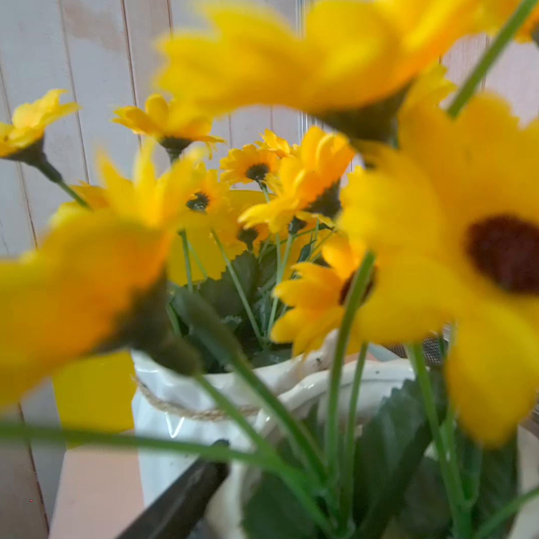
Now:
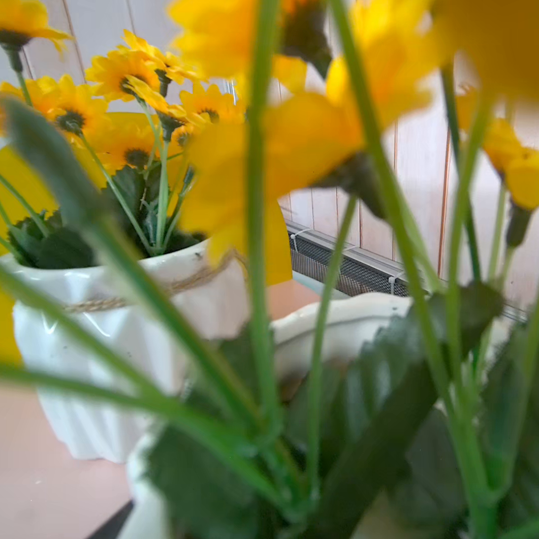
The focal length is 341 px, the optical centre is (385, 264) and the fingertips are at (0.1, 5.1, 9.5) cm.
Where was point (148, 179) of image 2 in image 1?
[261, 263]
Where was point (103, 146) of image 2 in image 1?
[221, 224]
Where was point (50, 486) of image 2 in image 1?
out of view
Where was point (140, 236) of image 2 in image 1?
[251, 322]
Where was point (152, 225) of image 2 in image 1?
[264, 311]
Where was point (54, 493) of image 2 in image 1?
out of view
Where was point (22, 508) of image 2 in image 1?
out of view
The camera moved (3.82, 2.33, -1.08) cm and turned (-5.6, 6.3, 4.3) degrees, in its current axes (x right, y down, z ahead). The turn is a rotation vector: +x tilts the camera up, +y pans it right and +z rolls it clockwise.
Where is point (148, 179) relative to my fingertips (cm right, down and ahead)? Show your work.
Same point in image 1: (261, 263)
Lens distortion: small
With the camera's turn undone = (261, 263) rotated by (5.6, -6.3, -4.3) degrees = (215, 240)
Disparity in x = 215 - 148 = 67 px
Pixels from centre = 215 - 385 = -170 px
Depth = (focal length · move right - pixels from centre · move ahead) / disparity = (341 · 3.82 - (-170) · (-1.08)) / 67 = (1302.62 - 183.6) / 67 = 1119.02 / 67 = 16.7 cm
Right of the camera ≈ -11.6 cm
Down from the camera ≈ -3.9 cm
From the fingertips = (right, down, depth) - fingertips = (-11.6, -3.9, 16.7) - (0.1, 5.1, 9.5) = (-11.7, -9.0, 7.2) cm
Between the fingers? no
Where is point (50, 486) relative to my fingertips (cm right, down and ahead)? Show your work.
Same point in image 1: out of view, so can't triangulate
Estimated depth ≈ 14.1 cm
Right of the camera ≈ -13.9 cm
Down from the camera ≈ 8.6 cm
From the fingertips = (right, down, depth) - fingertips = (-13.9, 8.6, 14.1) - (0.1, 5.1, 9.5) = (-14.0, 3.5, 4.6) cm
Between the fingers? no
